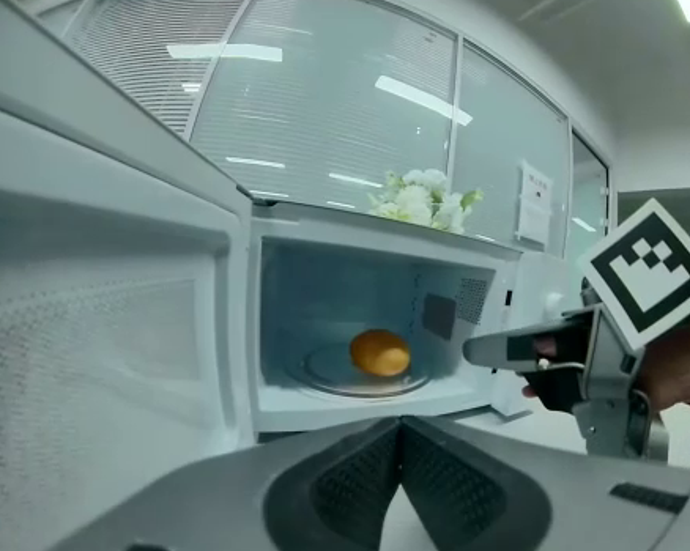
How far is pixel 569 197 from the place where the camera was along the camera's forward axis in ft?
3.91

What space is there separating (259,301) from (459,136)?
1218mm

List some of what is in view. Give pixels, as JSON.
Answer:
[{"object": "open door", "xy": [66, 328]}]

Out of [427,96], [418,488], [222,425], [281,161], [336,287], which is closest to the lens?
[418,488]

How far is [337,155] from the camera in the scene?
902 millimetres

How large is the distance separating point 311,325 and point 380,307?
15.6 cm

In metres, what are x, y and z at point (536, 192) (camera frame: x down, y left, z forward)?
(-0.546, -1.126, 1.128)

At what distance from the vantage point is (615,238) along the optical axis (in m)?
0.08

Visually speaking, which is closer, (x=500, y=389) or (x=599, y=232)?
(x=500, y=389)

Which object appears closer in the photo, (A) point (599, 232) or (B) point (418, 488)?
(B) point (418, 488)

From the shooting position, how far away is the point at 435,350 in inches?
15.36

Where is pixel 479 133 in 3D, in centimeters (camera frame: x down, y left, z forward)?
(-76.7, -65.5, 102.3)

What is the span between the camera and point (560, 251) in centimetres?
121.2

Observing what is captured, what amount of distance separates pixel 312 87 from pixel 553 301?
1.10m

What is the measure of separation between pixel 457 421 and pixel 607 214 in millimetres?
2691

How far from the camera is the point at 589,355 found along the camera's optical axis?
0.271ft

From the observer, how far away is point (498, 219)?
107.8cm

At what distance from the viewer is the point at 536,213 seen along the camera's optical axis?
44.63 inches
